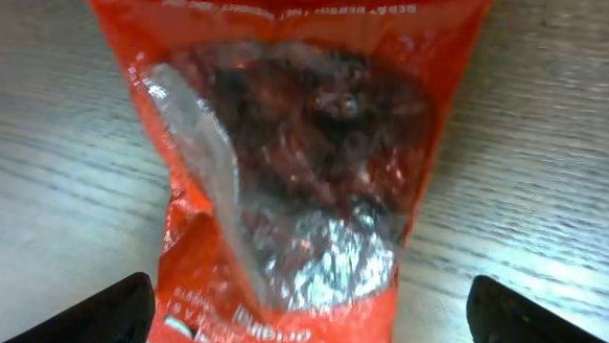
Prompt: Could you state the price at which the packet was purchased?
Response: The purchase price of the packet cannot be determined from this photograph.

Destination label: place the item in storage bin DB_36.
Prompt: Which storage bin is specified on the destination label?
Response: The specified storage bin is DB_36.

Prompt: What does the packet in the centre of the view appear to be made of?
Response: It appears to be made of glossy, flexible plastic film.

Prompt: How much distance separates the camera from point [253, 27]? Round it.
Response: The range from the camera to point [253, 27] is 9cm.

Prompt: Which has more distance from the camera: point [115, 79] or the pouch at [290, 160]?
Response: Looking at the pouch at [290, 160] and point [115, 79], the one further back is point [115, 79].

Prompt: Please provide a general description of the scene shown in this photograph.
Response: A shiny red packet with a dark reddish-brown area in its middle lies on a brownish surface with a wood-like look. Two dark gripper tips are visible at the lower left and lower right edges, and the image is somewhat blurry.

